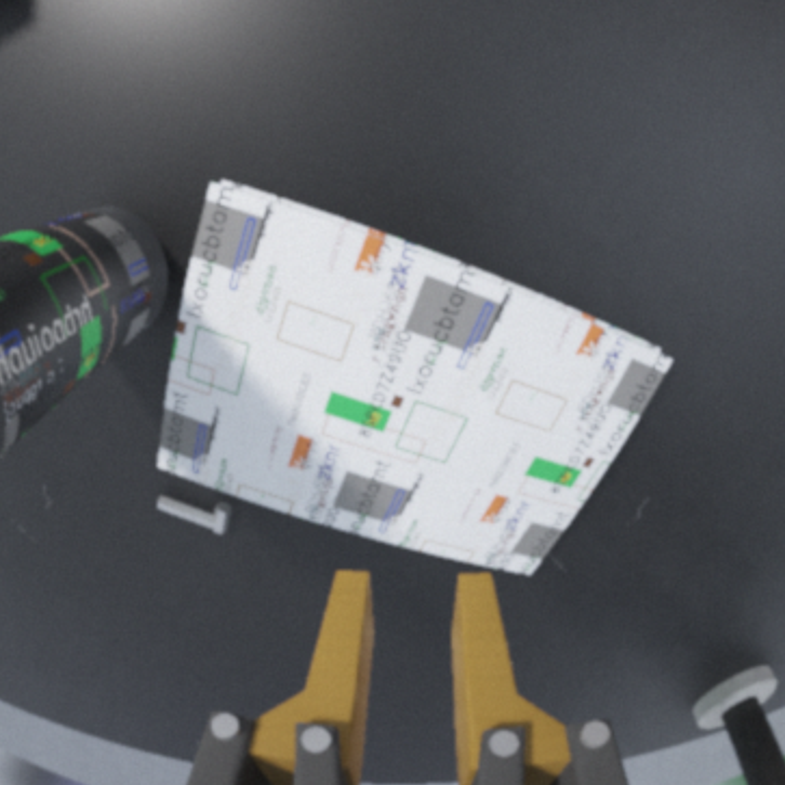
Input: Report the distance the hex key @ [197, 513] lies ahead of the fingertips along the gripper's heading.
Output: about 9.4 cm
Input: Give the along-axis distance from the fingertip plane to the book @ [390, 386].
Output: about 9.1 cm
Input: what correction lines the end effector up with the book @ [390, 386]? horizontal and vertical
Output: left: 1.0 cm; up: 0.9 cm
Input: Looking at the gripper, is the hex key @ [197, 513] off to its left or its right?
Output: left
Input: Say whether the arm needs to shift left or right to align with the point at [120, 552].
Output: left
Input: how far forward must the claw go to be level with the point at [120, 552]
Output: about 9.6 cm
Input: How far off is the point at [286, 517] from the hand's fingertips?
Output: about 13.6 cm
